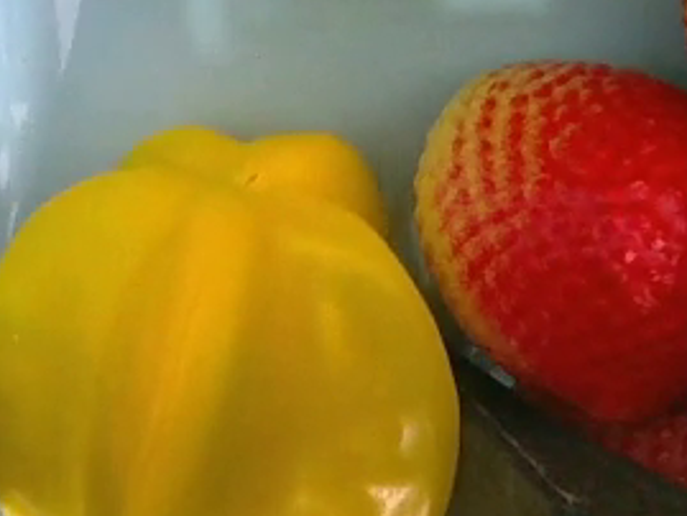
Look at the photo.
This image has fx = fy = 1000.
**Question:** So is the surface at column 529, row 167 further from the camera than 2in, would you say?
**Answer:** yes

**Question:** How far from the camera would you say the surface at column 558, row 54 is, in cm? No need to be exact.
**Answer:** Approximately 12cm.

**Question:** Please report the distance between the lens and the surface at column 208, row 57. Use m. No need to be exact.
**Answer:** Maybe 0.13m.

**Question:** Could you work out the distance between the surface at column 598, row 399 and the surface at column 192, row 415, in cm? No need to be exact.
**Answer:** Best guess: 4cm.

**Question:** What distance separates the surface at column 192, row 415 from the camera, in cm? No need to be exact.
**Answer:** I'd estimate 10cm.

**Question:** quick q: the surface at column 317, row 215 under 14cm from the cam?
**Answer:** yes

